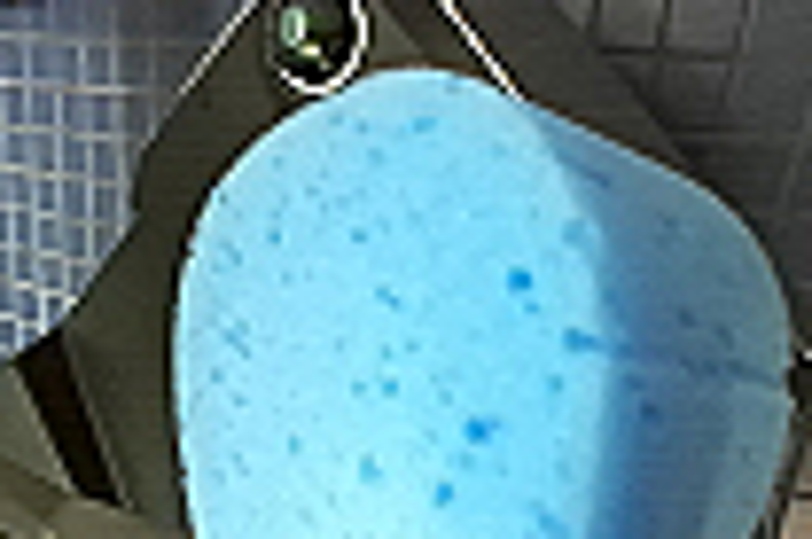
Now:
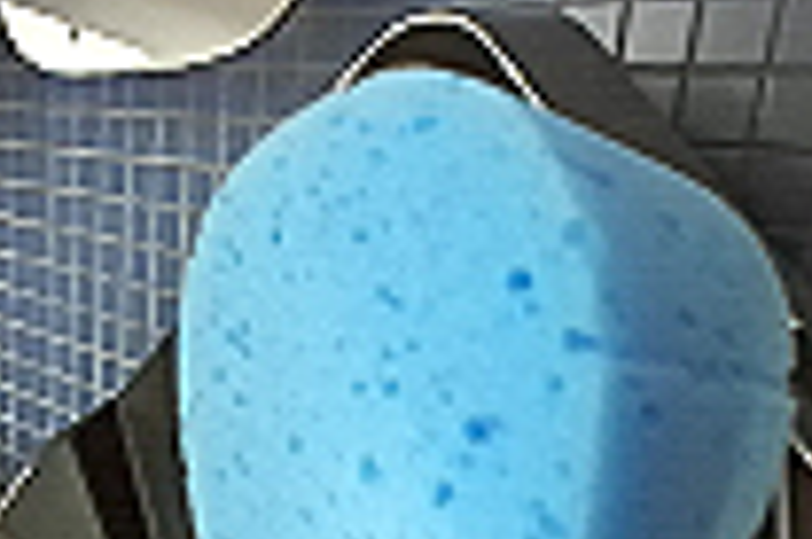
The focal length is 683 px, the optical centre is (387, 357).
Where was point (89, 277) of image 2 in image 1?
[27, 214]
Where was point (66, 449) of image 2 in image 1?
[11, 372]
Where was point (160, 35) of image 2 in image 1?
out of view
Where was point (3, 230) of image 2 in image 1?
out of view
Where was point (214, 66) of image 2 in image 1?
out of view
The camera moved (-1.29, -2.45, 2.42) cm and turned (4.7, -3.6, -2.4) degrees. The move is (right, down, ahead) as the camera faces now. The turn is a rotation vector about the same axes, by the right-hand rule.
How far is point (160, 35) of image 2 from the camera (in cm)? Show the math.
Same point in image 1: out of view, so can't triangulate
Depth by eye ≈ 71.1 cm
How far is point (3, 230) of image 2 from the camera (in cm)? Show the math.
Same point in image 1: out of view, so can't triangulate
Depth by eye ≈ 104.2 cm
